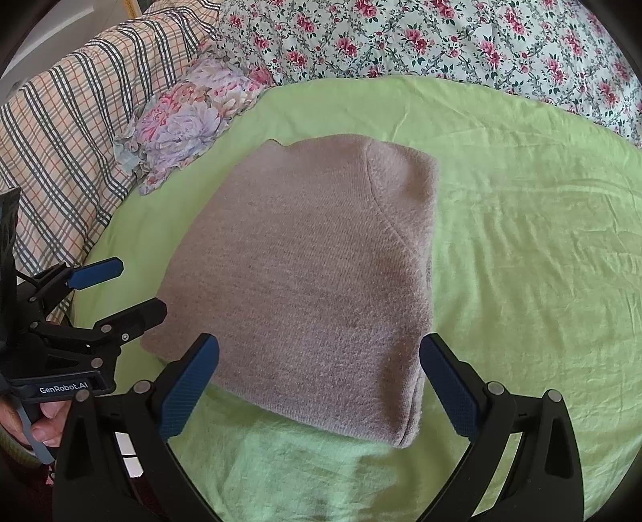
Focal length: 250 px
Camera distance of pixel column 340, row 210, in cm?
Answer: about 19 cm
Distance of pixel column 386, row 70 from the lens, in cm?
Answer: about 38 cm
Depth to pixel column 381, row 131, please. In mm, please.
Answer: about 330 mm
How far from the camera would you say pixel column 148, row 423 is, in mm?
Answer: about 47 mm
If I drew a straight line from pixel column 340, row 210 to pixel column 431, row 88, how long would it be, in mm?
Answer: about 362 mm
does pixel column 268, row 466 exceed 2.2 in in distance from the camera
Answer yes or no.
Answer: yes
